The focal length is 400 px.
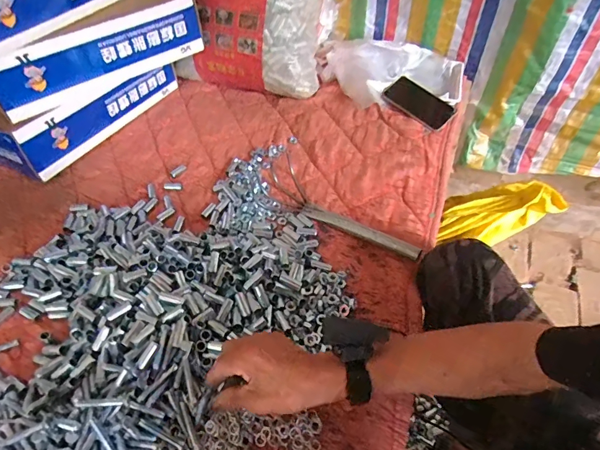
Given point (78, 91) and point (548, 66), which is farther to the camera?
point (548, 66)

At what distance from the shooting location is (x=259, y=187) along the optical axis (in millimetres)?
713

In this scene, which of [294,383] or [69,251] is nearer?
[294,383]

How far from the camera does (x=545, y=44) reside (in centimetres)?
80.4

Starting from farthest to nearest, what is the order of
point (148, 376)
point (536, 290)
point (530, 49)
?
1. point (536, 290)
2. point (530, 49)
3. point (148, 376)

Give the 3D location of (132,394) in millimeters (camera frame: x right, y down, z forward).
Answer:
(-192, 195, 456)

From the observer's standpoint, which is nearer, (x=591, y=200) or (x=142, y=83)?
(x=142, y=83)

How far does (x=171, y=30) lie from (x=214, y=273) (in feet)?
1.57

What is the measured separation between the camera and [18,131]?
66.0 centimetres

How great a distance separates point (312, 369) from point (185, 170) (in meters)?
0.48

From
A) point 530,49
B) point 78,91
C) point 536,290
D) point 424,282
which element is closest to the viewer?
point 424,282

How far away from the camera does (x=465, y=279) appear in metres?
0.51

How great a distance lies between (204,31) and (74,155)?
349 mm

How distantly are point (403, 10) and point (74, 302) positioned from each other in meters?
0.87

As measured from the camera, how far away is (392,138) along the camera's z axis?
81.0 cm

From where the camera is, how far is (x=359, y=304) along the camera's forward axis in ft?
1.89

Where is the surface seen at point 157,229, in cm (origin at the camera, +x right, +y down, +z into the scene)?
(-23.5, 0.7, 65.3)

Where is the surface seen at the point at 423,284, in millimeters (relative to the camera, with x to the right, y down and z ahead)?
(171, 82, 552)

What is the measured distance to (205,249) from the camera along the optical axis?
610mm

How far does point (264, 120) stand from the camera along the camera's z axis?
85.1 cm

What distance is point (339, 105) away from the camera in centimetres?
87.7

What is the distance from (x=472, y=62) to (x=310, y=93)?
433 millimetres

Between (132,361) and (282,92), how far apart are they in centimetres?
61.8
